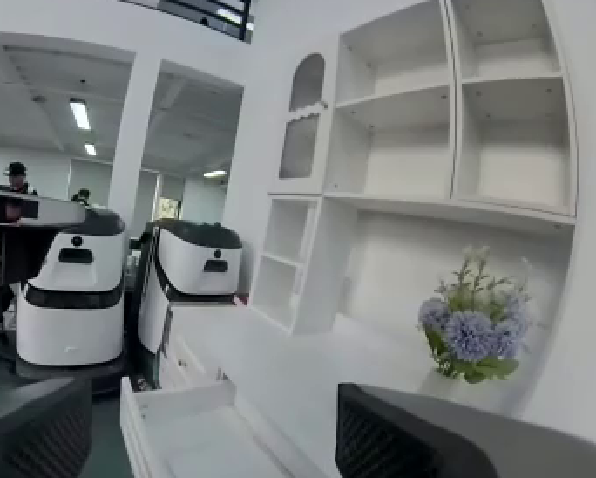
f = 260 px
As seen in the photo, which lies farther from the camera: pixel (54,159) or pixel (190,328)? Pixel (54,159).
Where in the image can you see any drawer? (178,435)
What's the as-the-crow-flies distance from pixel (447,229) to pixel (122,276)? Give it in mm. 1508 mm.
